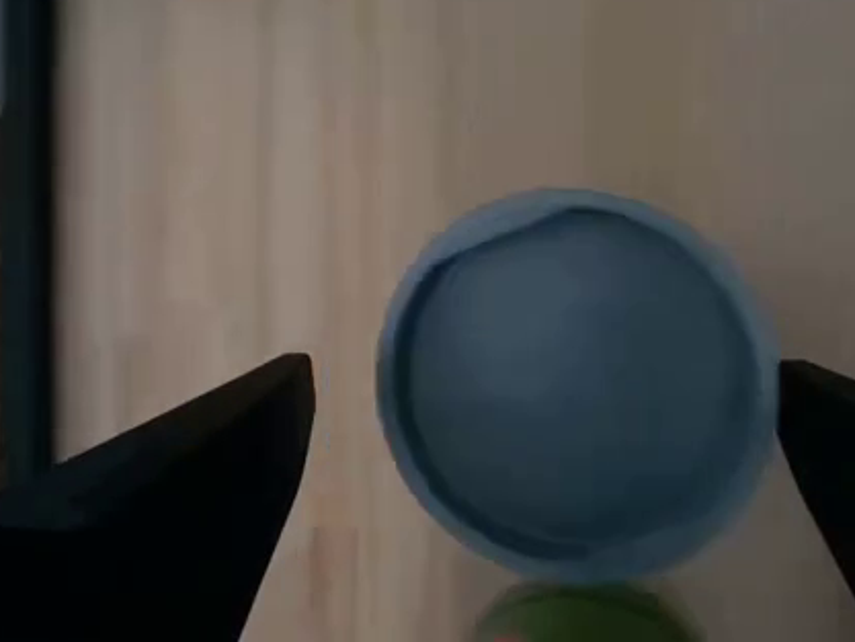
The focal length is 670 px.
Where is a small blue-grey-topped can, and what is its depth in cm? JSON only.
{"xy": [579, 364], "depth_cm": 10.9}
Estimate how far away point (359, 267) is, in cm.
33.0
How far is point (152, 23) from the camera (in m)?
0.352
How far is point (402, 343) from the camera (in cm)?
11.3
